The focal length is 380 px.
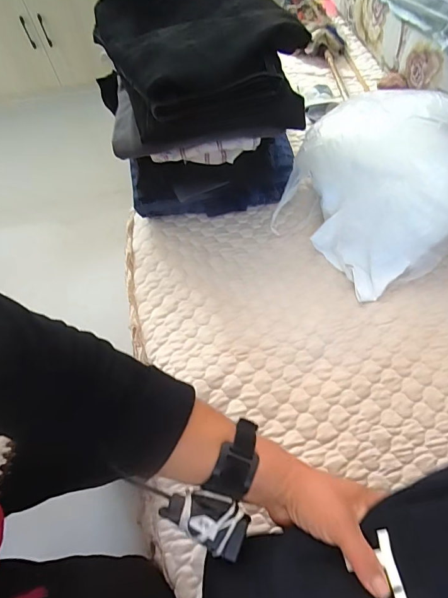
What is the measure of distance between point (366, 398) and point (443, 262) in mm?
256

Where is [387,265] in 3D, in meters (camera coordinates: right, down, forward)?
(0.247, -0.052, 0.564)

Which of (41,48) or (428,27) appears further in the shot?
(41,48)

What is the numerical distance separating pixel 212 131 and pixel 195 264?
0.210 m

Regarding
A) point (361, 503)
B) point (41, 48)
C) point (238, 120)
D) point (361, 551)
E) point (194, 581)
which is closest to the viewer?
point (361, 551)

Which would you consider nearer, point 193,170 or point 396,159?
point 396,159

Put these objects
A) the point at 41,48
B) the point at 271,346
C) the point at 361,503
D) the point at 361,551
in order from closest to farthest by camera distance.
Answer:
the point at 361,551 → the point at 361,503 → the point at 271,346 → the point at 41,48

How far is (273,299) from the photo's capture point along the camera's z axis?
580mm

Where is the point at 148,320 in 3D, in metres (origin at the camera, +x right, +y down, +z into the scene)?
(-0.112, 0.031, 0.581)

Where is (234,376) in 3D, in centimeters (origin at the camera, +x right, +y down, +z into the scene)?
(1.5, 10.3, 52.3)

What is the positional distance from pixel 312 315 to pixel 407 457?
21.4cm

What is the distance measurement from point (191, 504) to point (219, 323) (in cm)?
27.0

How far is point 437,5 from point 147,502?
0.919 m

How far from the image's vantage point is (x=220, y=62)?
17.60 inches

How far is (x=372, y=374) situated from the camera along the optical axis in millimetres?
514

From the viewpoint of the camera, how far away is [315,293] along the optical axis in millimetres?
579

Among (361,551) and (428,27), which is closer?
(361,551)

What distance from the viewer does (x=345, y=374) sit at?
516mm

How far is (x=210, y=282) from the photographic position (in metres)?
0.603

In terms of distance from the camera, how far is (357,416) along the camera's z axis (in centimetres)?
49.0

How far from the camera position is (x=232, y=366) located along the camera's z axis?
0.529 metres

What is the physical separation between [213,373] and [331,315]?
192 mm

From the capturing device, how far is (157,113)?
1.509ft
